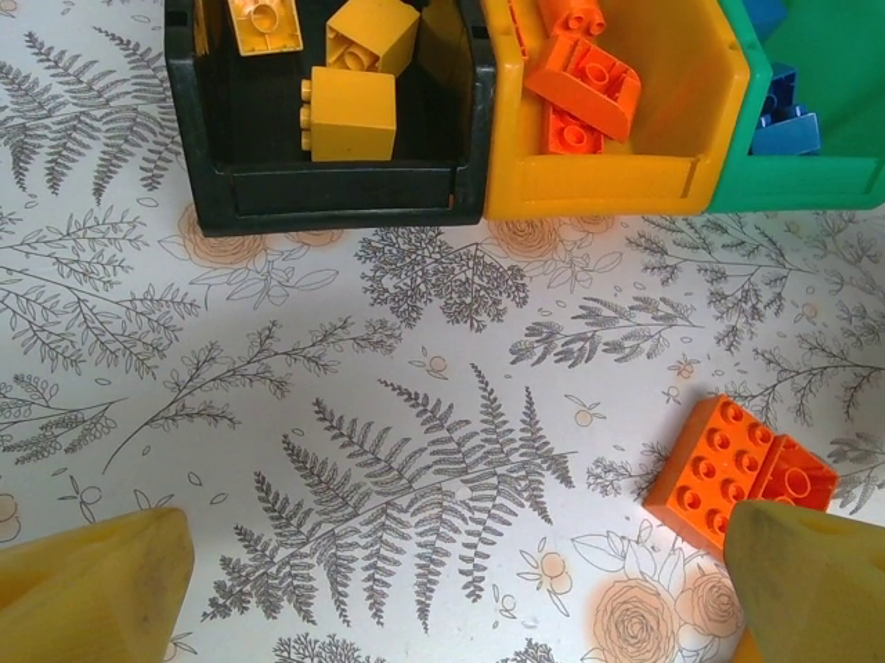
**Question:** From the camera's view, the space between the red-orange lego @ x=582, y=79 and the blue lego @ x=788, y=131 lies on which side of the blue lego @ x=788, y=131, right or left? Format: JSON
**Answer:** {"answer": "left"}

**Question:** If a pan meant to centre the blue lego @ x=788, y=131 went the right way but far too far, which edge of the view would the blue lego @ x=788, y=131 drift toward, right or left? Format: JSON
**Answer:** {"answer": "left"}

